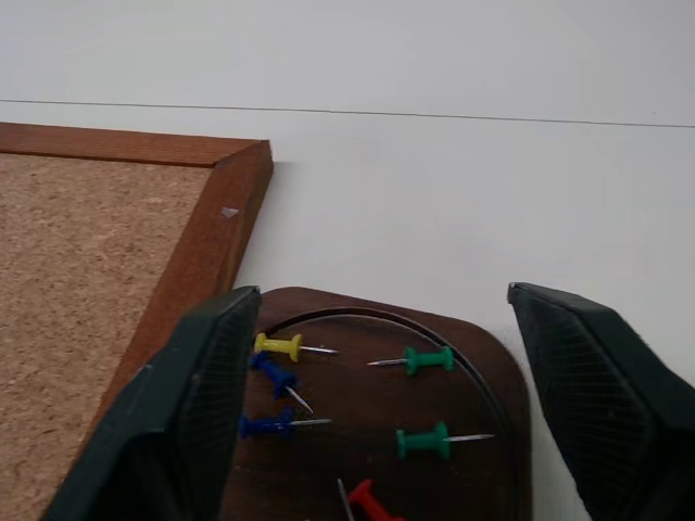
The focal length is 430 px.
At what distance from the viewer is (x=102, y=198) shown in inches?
6.98

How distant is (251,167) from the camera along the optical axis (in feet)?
0.61

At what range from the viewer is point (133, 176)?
0.610 ft

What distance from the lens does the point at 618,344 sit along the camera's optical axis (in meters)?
0.07

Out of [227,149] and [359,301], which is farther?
[227,149]

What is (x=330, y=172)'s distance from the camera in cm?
20.0

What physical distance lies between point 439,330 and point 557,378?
0.06 m

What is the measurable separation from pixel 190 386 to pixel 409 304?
0.343 ft

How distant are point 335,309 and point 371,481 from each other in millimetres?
54

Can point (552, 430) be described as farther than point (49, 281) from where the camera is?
No

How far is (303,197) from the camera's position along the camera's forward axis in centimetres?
18.9

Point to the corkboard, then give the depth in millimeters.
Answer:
[98, 250], 160 millimeters

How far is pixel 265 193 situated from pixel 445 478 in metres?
0.13

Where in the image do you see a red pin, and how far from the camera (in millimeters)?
(368,503), 109 millimeters

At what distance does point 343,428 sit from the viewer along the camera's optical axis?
0.398 ft

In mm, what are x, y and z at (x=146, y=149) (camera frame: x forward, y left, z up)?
(196, 90, 52)

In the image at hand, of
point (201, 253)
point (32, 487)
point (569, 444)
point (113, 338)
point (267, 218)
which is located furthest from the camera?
point (267, 218)

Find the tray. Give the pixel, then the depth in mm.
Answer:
(375, 433), 120 mm

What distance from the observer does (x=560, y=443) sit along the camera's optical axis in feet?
0.27

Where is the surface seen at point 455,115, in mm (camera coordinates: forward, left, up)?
(230, -61, 80)
